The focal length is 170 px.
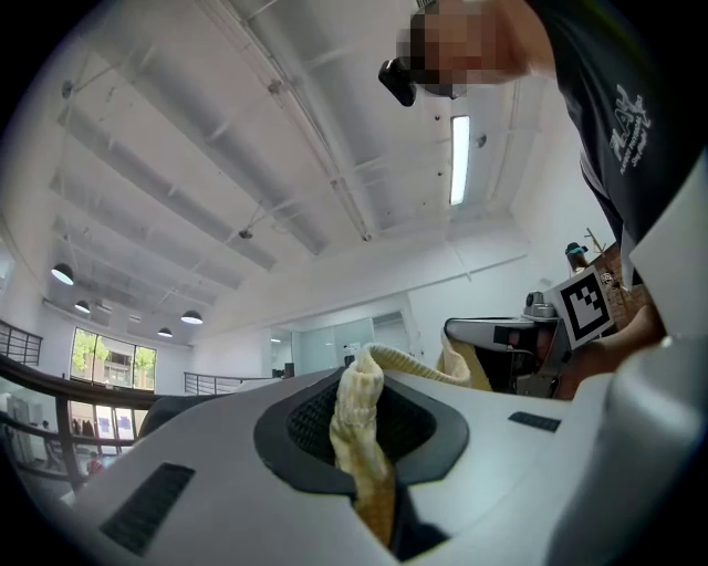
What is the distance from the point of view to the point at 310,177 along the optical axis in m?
2.21

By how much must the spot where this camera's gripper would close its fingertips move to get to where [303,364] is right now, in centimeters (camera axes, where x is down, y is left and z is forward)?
(267.3, 174.2, 513.9)

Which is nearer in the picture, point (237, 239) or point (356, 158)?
point (356, 158)

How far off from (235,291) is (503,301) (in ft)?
21.61

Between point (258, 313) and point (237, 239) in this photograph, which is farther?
point (258, 313)

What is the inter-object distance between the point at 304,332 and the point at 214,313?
333.2cm

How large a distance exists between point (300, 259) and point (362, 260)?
1599 mm

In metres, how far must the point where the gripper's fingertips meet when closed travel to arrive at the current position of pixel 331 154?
2.33

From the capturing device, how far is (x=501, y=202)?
95.18 inches

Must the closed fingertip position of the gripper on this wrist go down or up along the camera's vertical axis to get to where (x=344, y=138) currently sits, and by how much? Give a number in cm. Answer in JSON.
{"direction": "up", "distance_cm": 188.8}

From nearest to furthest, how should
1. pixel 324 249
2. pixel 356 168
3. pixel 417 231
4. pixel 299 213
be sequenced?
pixel 356 168
pixel 299 213
pixel 417 231
pixel 324 249

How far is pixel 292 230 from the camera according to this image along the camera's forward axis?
2.96 meters

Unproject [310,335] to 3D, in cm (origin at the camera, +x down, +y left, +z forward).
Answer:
(175.2, 151.5, 548.1)

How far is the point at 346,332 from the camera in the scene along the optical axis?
509.2 cm

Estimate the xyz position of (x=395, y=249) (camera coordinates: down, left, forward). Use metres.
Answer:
(-0.675, -0.781, 3.101)

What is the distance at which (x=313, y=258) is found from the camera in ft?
12.31

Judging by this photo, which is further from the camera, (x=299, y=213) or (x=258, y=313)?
(x=258, y=313)

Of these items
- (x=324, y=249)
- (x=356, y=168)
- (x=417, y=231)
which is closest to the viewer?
(x=356, y=168)

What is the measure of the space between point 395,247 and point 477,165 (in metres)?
2.00

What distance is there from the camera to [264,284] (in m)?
4.13

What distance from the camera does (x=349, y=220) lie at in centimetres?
308.2

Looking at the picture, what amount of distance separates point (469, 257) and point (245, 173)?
12.547 feet

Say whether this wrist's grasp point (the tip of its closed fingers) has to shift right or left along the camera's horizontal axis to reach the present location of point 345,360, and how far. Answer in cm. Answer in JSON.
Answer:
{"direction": "left", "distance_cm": 16.6}

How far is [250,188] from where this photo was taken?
2095 mm

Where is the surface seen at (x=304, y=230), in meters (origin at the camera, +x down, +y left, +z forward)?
(-1.084, 0.995, 3.177)

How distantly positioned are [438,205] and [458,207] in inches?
15.52

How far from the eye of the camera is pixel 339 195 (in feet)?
7.60
